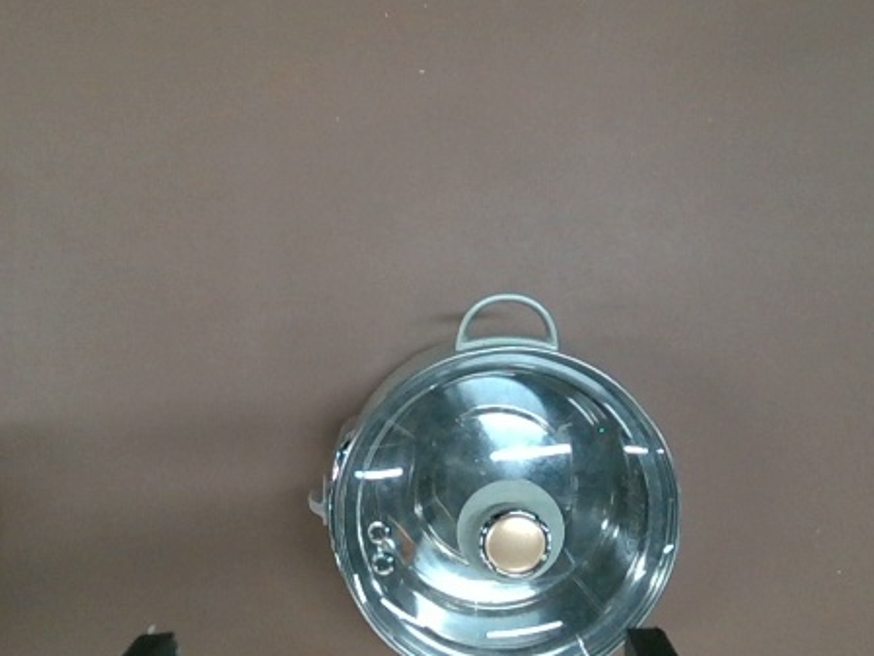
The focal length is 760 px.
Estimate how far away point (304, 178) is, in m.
0.63
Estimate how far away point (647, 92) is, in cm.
63.7
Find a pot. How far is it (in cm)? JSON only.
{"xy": [507, 518], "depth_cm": 47.3}
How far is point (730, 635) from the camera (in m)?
0.67
